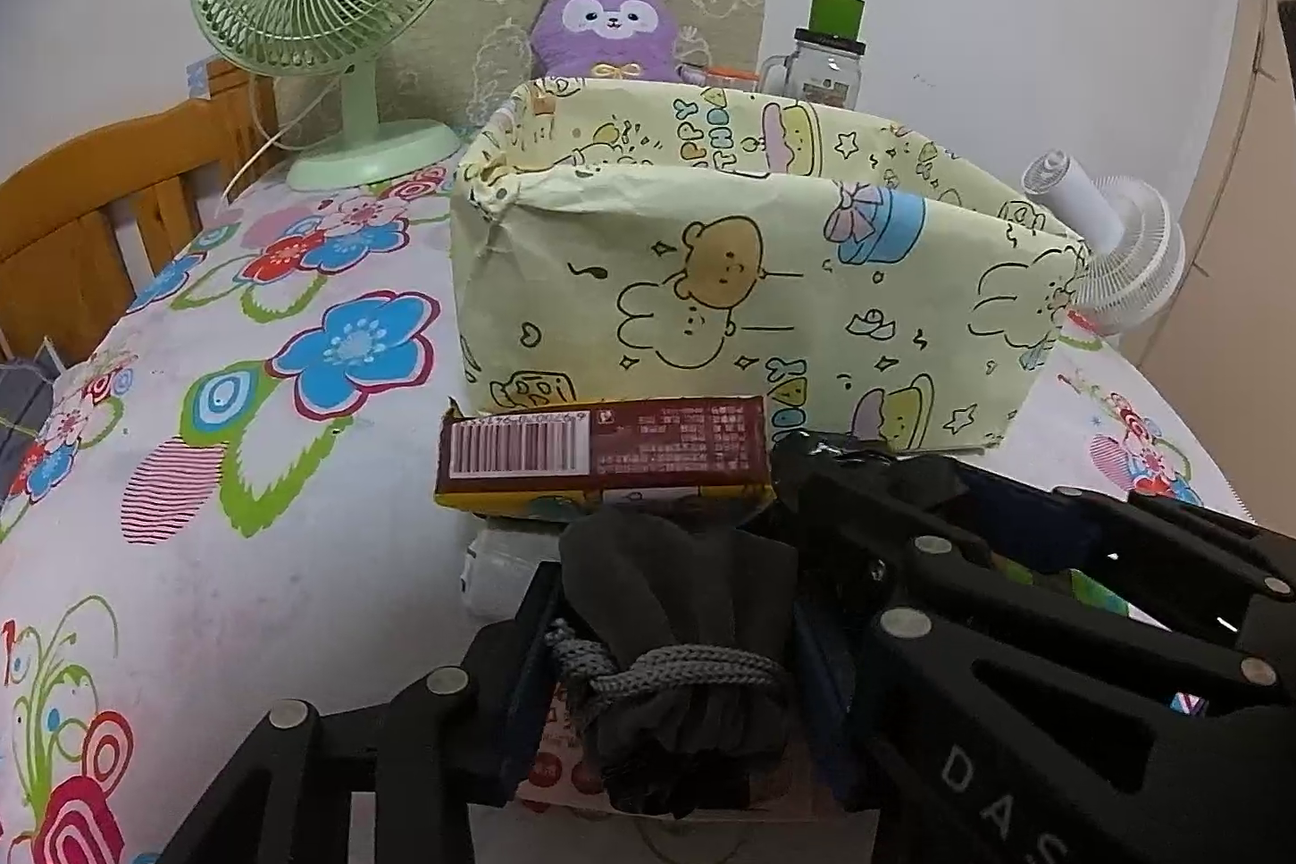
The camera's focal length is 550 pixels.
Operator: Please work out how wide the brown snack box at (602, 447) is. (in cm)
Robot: 2.1 cm
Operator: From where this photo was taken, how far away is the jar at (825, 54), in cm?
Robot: 41.6 cm
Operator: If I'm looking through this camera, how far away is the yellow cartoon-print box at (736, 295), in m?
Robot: 0.128 m
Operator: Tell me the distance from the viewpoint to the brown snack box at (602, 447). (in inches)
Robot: 4.4 in
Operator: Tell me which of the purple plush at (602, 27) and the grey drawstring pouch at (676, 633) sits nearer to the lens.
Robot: the grey drawstring pouch
